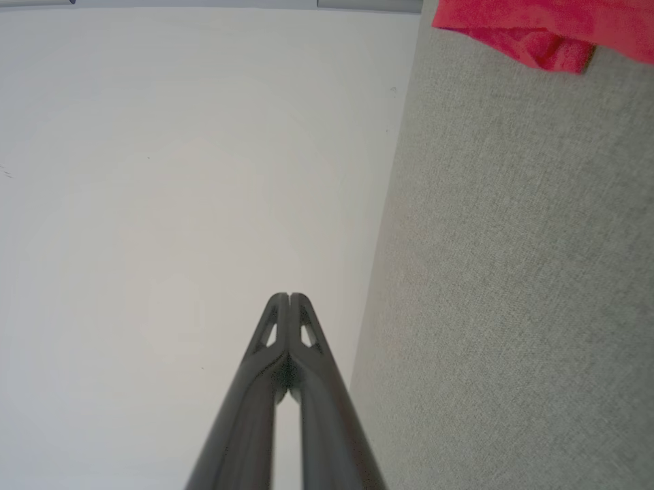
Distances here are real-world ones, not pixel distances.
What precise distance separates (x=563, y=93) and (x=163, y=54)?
0.538 m

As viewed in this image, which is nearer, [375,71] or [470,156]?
[470,156]

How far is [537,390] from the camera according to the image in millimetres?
173

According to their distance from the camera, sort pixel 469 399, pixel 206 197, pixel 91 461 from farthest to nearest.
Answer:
pixel 91 461 → pixel 206 197 → pixel 469 399

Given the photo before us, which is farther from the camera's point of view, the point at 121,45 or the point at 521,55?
the point at 121,45

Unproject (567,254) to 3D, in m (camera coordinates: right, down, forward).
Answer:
(0.104, 0.004, 0.158)

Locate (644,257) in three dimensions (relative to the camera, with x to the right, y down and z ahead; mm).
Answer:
(112, 4, 128)

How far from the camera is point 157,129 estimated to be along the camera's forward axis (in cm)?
53.4

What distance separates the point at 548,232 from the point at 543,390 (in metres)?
0.075

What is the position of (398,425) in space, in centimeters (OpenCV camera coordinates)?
(6.8, 17.4, 33.4)

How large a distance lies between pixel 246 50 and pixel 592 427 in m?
0.572

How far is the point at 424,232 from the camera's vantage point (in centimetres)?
28.7

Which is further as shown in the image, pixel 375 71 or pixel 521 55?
pixel 375 71

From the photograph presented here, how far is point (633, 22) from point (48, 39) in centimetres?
66.8

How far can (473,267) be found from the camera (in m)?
0.221

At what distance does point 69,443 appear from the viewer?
0.832 m

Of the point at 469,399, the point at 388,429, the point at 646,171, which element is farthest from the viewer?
the point at 388,429

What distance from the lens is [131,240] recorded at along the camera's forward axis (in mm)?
612

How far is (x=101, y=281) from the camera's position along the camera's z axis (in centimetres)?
63.8

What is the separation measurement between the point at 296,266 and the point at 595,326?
22.48 inches

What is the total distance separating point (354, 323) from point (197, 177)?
455 millimetres

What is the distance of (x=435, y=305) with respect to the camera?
0.873 ft

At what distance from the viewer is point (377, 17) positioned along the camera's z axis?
51.3cm
